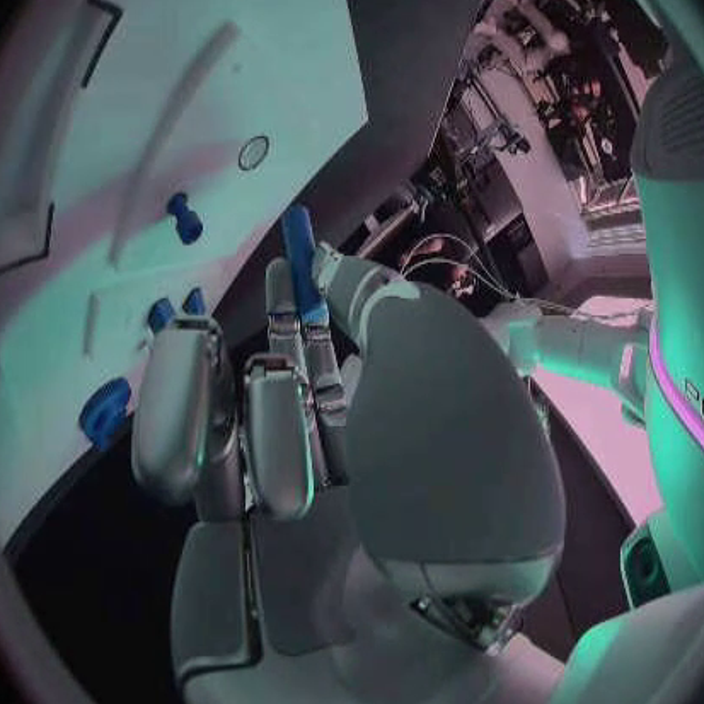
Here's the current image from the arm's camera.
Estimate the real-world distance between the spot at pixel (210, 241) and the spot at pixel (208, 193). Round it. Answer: 5cm
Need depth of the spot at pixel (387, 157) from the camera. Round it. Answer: 31cm
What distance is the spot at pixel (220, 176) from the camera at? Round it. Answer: 11cm
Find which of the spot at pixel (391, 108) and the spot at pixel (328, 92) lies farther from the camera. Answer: The spot at pixel (391, 108)
